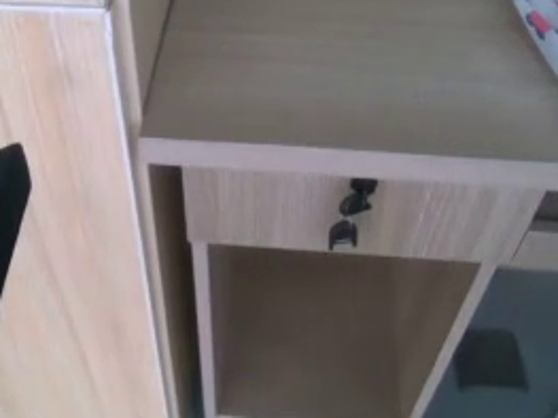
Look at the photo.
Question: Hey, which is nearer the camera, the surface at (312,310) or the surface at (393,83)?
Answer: The surface at (393,83).

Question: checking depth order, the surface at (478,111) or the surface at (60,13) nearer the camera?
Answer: The surface at (60,13).

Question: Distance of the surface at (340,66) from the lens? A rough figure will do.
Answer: Approximately 58 cm.

